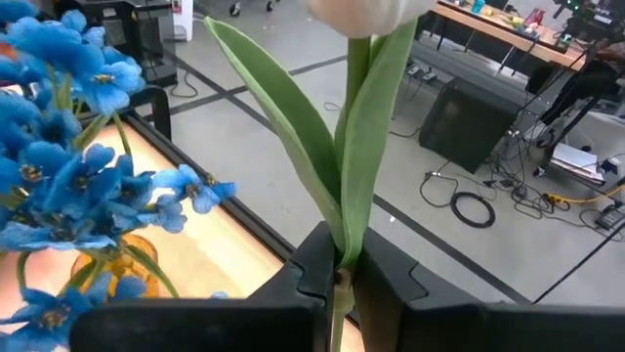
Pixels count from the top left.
Q: If the camera panned left, would the blue flower near [115, 82]'s distance from the centre of the view grow?
A: No
Q: To set a sponge in the same half of the image as the blue flower near [115, 82], should the robot put it in the right or left half?
A: Left
